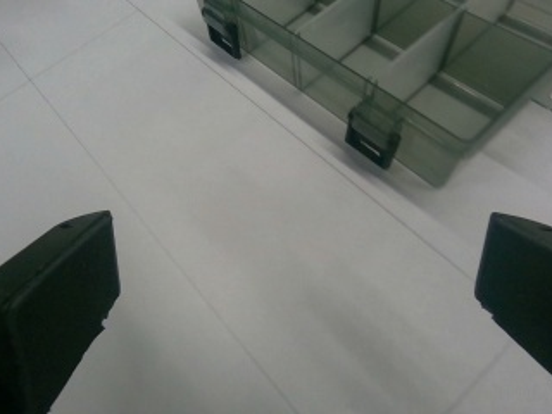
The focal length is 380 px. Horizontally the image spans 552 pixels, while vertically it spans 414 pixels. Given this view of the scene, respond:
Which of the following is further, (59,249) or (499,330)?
(499,330)

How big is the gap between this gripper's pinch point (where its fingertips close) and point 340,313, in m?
0.069

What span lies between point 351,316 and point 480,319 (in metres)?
0.053

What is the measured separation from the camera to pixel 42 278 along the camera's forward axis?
0.204 feet

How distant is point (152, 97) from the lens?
0.232 m

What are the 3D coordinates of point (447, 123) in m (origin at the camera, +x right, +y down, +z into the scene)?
(0.091, -0.044, 0.202)

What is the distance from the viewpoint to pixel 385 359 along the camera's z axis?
0.156m

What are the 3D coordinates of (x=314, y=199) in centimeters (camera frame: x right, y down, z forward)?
(1.9, -0.4, 19.0)

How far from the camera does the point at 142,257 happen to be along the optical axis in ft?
0.609

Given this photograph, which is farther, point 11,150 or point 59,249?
point 11,150

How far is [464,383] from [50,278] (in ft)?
0.503

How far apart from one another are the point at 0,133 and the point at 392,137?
9.34 inches

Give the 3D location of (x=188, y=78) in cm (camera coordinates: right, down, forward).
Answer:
(-5.5, -8.2, 23.6)

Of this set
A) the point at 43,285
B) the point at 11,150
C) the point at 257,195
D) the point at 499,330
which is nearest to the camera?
the point at 43,285

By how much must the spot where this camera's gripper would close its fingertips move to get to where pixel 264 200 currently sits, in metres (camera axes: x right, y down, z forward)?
(-0.010, -0.012, 0.080)

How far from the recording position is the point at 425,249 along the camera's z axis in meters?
0.174

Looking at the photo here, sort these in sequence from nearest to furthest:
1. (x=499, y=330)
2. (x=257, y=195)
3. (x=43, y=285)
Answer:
(x=43, y=285), (x=499, y=330), (x=257, y=195)

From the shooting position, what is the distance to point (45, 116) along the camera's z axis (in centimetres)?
23.4

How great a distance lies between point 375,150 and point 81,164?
165 mm

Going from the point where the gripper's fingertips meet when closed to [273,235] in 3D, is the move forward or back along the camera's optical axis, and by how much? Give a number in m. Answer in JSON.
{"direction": "forward", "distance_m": 0.072}

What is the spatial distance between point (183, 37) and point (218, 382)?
8.54 inches

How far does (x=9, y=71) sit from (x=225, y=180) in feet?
0.623

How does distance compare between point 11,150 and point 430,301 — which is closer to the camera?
point 430,301

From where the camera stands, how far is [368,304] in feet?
0.544

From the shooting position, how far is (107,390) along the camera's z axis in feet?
0.525

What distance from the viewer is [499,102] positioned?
0.204m

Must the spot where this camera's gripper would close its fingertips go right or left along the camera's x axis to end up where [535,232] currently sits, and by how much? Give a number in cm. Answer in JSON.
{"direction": "right", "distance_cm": 5.0}
